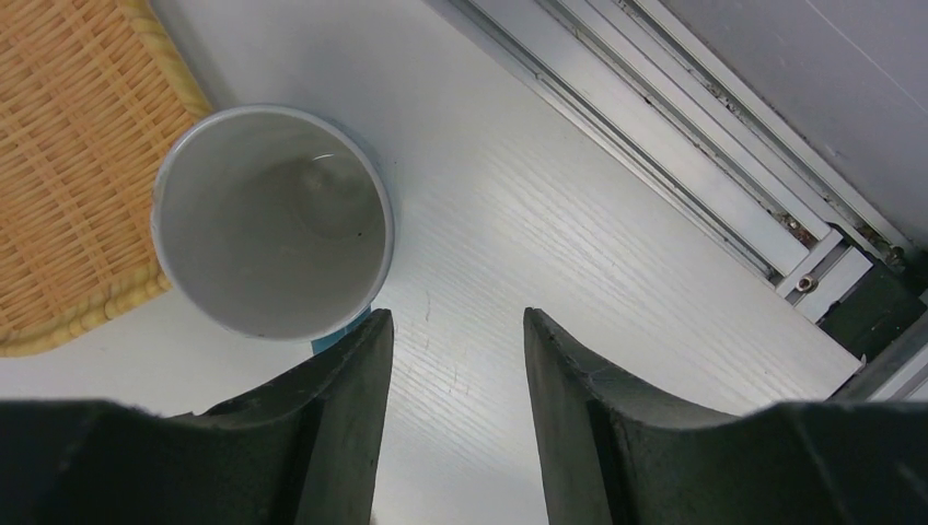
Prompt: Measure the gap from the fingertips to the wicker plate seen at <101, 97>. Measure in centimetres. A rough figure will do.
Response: 22

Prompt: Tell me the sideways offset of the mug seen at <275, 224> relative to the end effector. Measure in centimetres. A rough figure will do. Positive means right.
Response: -9

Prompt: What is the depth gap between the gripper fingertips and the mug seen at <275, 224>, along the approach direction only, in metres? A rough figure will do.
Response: 0.08

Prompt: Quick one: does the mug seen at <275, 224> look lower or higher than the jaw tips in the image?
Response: higher

